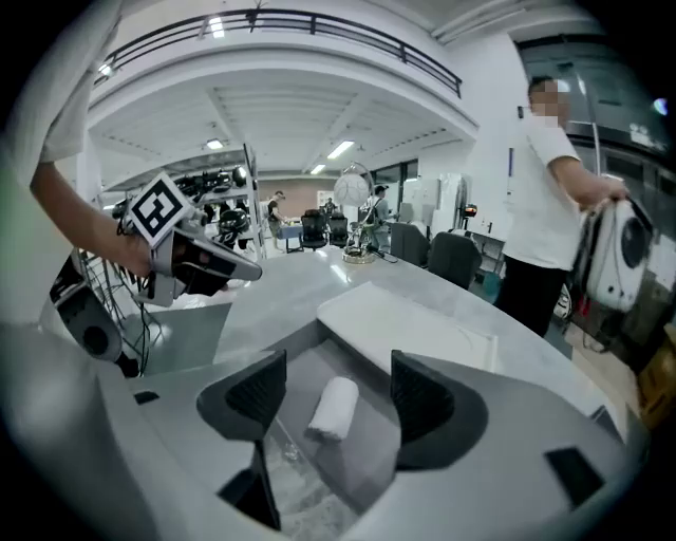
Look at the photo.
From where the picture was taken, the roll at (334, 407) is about 0.139 metres away.
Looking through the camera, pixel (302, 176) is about 4.593 metres away.
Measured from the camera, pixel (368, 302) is 0.258 metres away.
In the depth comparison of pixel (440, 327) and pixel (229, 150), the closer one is pixel (440, 327).
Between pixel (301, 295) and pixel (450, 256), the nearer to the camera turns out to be pixel (301, 295).
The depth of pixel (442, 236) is 1.074 metres.
